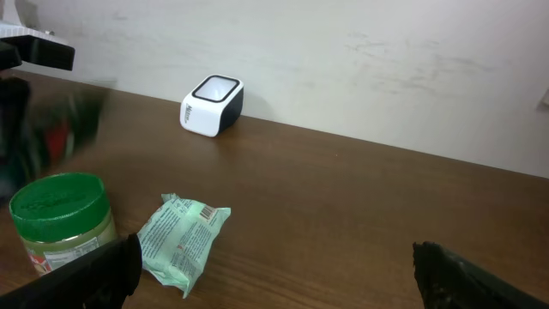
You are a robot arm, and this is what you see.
Question: State the distance between the gripper fingertips and the green lid at (60, 207). Give it in inches.
Answer: 7.7 inches

Question: The gripper needs to line up with the pale green wipes packet at (177, 234); what side-to-side move does that take? Give it in inches.
Answer: 3.6 inches to the left

Question: How far is the pale green wipes packet at (177, 234) beyond where the jaws currently end, along the gripper axis? Give it in inches.
Answer: 5.6 inches

